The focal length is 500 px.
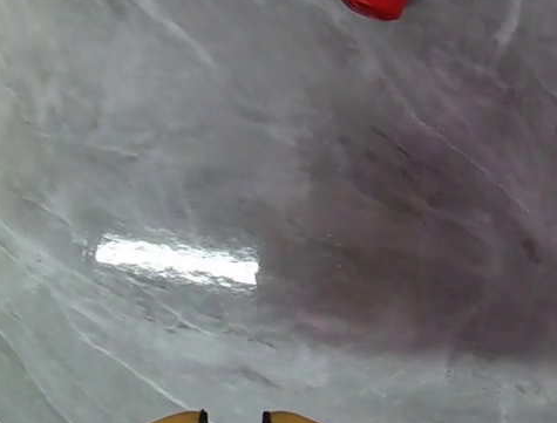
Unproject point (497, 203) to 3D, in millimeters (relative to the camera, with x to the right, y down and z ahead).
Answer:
(49, -1, 103)

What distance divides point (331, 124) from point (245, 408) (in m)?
0.08

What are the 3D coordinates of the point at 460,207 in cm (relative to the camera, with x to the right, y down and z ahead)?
(4.0, 0.0, 10.5)

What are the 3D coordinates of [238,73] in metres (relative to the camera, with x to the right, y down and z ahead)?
(-0.009, -0.031, 0.107)

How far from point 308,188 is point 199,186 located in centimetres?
2.6

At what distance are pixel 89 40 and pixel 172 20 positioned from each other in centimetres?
2.4

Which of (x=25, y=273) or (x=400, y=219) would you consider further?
(x=25, y=273)

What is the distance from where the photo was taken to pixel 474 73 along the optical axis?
0.10 metres

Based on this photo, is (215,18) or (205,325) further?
(205,325)

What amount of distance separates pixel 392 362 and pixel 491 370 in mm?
27

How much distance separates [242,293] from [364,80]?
2.34 inches

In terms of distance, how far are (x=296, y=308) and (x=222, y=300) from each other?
19 millimetres

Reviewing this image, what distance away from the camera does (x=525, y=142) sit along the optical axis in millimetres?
97

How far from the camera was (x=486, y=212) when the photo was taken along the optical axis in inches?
4.09

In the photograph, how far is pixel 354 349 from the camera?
12.1cm

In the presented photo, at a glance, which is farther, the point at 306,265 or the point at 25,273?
the point at 25,273

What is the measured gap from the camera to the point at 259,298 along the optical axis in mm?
123

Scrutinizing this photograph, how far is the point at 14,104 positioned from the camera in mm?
124

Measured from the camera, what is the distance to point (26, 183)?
0.13 metres

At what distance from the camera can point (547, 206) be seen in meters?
0.10

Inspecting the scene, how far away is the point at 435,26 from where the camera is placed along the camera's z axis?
0.311 ft
